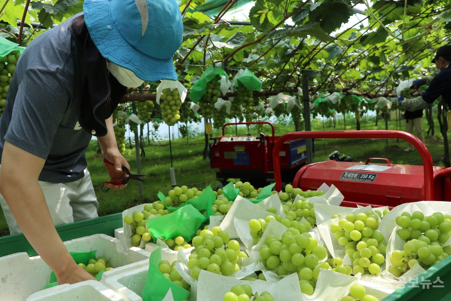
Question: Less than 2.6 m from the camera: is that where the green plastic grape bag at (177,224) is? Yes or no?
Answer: yes

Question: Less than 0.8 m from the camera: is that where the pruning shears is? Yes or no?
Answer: no

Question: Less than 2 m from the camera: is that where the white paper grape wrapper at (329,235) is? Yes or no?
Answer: yes

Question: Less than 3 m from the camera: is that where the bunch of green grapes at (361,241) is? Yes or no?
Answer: yes

